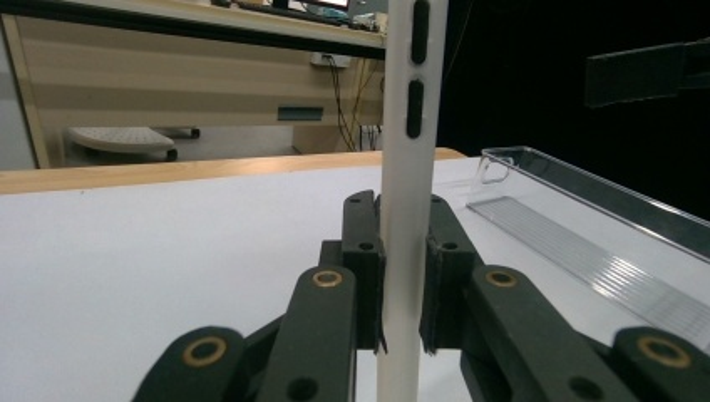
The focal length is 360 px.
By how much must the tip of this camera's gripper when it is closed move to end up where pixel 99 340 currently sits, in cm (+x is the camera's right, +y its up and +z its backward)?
(-15.4, -7.2, -9.0)

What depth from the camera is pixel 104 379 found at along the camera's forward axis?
18.5 centimetres

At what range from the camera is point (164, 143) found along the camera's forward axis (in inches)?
68.93

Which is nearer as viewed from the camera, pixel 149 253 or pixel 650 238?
pixel 149 253

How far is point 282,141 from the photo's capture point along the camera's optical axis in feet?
7.62

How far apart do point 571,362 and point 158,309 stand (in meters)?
0.24

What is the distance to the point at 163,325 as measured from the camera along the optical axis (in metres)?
0.22

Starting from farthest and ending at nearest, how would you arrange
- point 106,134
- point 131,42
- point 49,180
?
point 106,134 → point 131,42 → point 49,180

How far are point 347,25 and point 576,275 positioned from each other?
5.116 feet

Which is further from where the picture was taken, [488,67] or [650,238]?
[488,67]

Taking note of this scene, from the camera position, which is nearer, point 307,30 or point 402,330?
point 402,330

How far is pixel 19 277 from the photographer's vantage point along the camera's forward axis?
23.3cm

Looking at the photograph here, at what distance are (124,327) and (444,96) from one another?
1402 mm

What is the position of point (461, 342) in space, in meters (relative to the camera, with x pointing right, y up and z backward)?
(0.024, -0.032, -0.081)

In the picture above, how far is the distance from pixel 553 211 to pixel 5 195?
1.669 ft

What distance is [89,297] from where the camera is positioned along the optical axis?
0.23m

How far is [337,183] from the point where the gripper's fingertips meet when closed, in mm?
334

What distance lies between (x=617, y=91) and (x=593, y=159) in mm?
960

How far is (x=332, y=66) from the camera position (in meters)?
1.54

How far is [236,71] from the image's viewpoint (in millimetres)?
1359

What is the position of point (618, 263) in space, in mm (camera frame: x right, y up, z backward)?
(260, -62, -357)

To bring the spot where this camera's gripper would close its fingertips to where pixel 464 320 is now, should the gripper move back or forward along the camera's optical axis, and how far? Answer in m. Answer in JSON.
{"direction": "back", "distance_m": 0.036}

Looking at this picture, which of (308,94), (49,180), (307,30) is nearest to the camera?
(49,180)

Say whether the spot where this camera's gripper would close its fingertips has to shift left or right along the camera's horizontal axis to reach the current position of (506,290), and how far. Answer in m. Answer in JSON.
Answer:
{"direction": "right", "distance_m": 0.019}

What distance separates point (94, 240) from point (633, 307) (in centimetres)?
45.3

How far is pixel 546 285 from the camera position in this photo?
330 millimetres

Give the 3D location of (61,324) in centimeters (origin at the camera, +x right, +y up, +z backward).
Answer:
(-17.1, -7.1, -20.8)
